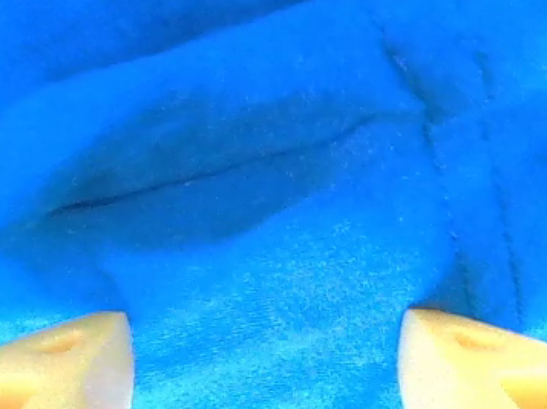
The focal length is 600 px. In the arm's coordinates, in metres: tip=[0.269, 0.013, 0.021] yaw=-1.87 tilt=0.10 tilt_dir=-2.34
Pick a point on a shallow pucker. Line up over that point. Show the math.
Shallow pucker: at (201, 167)
Spot straight below the gripper: (263, 331)
Gap right in the image: about -0.009 m
Gap up in the image: about 0.028 m
Image right, in the arm's axes = (cos(yaw), sin(yaw)) = (cos(-1.87), sin(-1.87)) = (-0.295, -0.956)
Image up, in the arm's axes = (-sin(yaw), cos(yaw)) = (0.956, -0.295)
Move = gap right * image right + gap up * image up = -0.009 * (-0.295, -0.956) + 0.028 * (0.956, -0.295) = (0.029, 0.000) m
New position = tip + move = (0.269, 0.013) + (0.029, 0.000) = (0.298, 0.013) m
Distance to move = sqrt(0.029^2 + 0.000^2) = 0.029 m
Lined up before moving (within 0.02 m)? 0.029 >= 0.02, so no
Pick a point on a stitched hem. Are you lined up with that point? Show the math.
Stitched hem: at (454, 158)
Spot straight below the gripper: (263, 331)
Gap right in the image: about 0.028 m
Gap up in the image: about 0.028 m
Image right, in the arm's axes = (cos(yaw), sin(yaw)) = (cos(-1.87), sin(-1.87)) = (-0.295, -0.956)
Image up, in the arm's axes = (-sin(yaw), cos(yaw)) = (0.956, -0.295)
Move = gap right * image right + gap up * image up = 0.028 * (-0.295, -0.956) + 0.028 * (0.956, -0.295) = (0.019, -0.035) m
New position = tip + move = (0.269, 0.013) + (0.019, -0.035) = (0.288, -0.022) m
Distance to move = sqrt(0.019^2 + (-0.035)^2) = 0.040 m
Lined up (within 0.02 m)? 0.040 >= 0.02, so no
